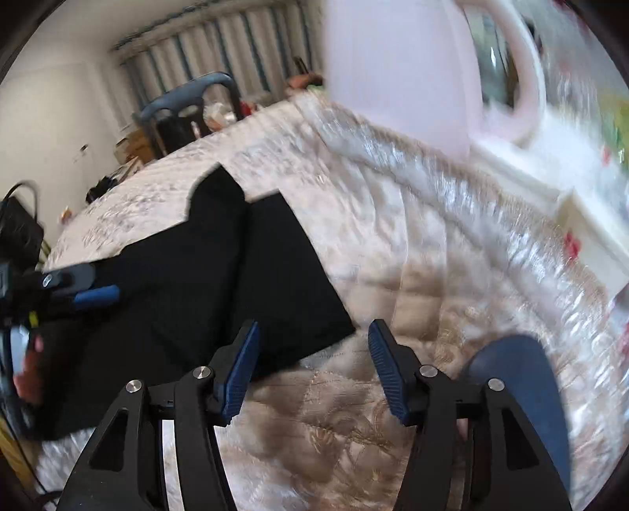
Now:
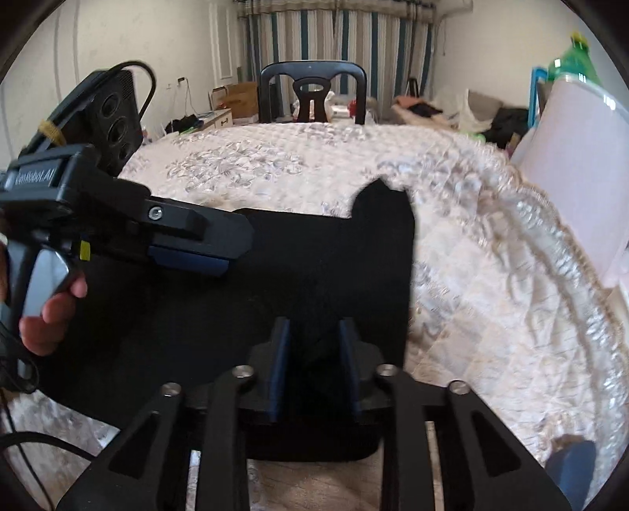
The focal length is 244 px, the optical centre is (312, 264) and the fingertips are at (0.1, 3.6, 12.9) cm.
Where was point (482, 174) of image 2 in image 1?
[309, 119]
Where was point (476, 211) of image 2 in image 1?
[315, 154]
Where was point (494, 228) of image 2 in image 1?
[324, 160]
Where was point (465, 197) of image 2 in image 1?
[305, 147]
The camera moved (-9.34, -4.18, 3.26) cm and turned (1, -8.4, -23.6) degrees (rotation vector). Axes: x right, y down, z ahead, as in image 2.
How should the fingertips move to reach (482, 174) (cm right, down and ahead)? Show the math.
Same point in image 1: (309, 119)
Lens distortion: too large to triangulate
Estimated depth ≈ 21.2 cm
Right of the camera ≈ 19.4 cm
Down from the camera ≈ -10.3 cm
From the fingertips = (right, down, depth) − fingertips = (19.4, -10.3, 21.2) − (0.1, 3.6, 12.9) = (19.3, -13.9, 8.3) cm
Would closing now pinch that exact spot? no
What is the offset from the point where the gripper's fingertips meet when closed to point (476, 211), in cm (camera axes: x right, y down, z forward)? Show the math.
Same point in image 1: (315, 154)
Lens distortion: too large to triangulate
Estimated depth ≈ 21.8 cm
Right of the camera ≈ 18.1 cm
Down from the camera ≈ -5.9 cm
From the fingertips = (right, down, depth) − fingertips = (18.1, -5.9, 21.8) − (0.1, 3.6, 12.9) = (18.0, -9.5, 8.9) cm
Would closing now pinch that exact spot? no
